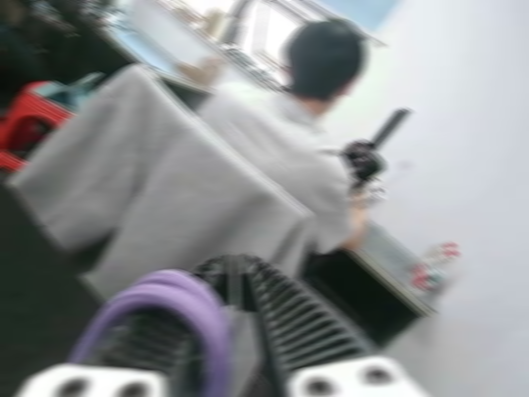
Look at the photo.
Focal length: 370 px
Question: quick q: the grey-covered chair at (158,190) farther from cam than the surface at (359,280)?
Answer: no

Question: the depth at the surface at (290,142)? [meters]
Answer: 0.84

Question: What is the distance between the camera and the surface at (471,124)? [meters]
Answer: 1.64

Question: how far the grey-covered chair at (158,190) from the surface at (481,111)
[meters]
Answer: 1.52

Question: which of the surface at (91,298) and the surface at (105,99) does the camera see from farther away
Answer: surface at (105,99)

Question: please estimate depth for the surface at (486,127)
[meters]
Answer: 1.62

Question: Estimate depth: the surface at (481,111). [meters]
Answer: 1.62

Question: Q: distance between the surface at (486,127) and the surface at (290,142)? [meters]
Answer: 1.19

